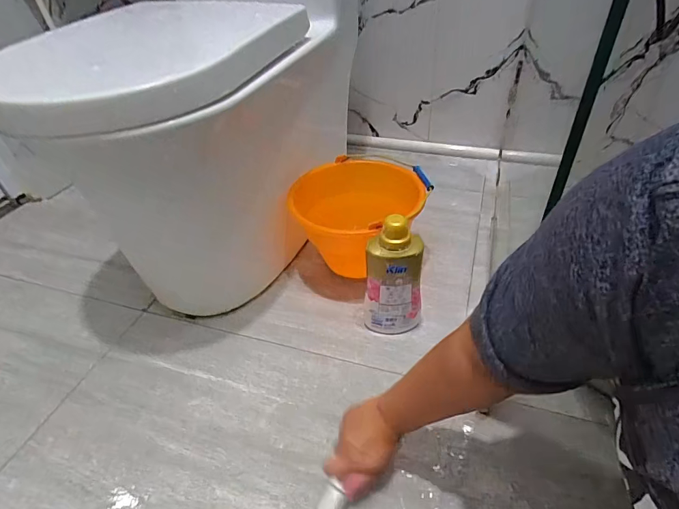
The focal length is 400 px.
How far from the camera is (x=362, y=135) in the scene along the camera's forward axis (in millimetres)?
1265

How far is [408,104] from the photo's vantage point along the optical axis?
1210 millimetres

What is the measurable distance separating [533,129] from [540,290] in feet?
3.27

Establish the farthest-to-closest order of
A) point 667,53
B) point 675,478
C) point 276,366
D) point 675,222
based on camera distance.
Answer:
point 667,53 > point 276,366 > point 675,478 > point 675,222

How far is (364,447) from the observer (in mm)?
494

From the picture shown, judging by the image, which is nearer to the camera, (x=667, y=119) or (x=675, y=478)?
(x=675, y=478)

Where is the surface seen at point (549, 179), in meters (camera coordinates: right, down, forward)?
(0.576, -0.205, 1.078)

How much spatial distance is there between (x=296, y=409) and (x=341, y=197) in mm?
444

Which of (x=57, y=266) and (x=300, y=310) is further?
(x=57, y=266)

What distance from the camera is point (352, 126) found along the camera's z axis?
49.17 inches

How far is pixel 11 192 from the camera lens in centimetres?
112.2

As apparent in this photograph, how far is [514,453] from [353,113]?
1.00m

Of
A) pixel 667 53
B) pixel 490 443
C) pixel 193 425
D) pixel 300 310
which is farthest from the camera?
pixel 667 53

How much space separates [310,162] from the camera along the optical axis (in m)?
1.09

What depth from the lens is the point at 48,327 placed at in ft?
2.62

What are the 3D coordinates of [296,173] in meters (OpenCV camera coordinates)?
(-0.115, -0.221, 1.109)

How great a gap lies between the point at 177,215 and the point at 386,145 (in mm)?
732

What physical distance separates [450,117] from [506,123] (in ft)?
0.54

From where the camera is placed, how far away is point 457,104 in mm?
1146

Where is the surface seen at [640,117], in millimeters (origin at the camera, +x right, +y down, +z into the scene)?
(739, -336, 958)

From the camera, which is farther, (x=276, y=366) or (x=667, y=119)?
(x=667, y=119)

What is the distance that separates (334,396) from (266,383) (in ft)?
0.38

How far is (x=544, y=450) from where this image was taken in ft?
1.83
